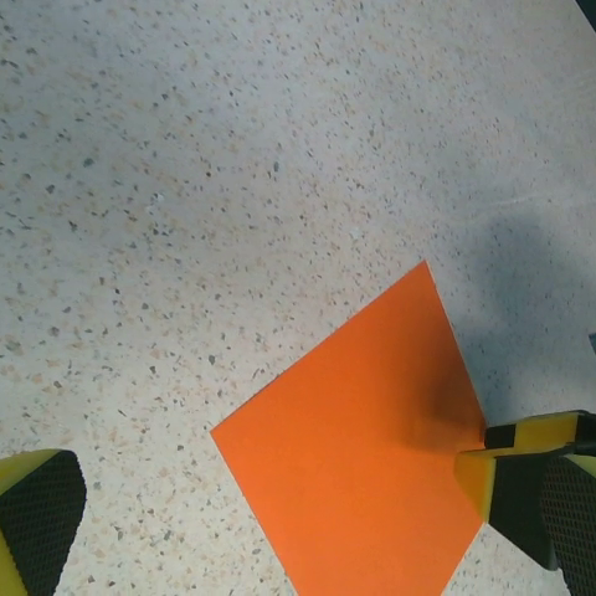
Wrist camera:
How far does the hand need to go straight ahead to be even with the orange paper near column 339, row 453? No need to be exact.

13 cm

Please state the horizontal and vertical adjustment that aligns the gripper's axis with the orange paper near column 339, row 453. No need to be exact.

2 cm to the right, then 12 cm down

